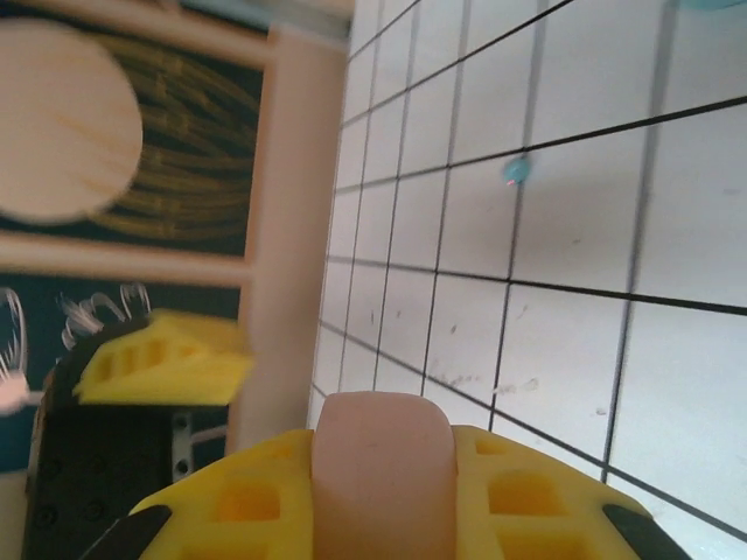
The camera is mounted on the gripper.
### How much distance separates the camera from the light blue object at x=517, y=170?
34.4 cm.

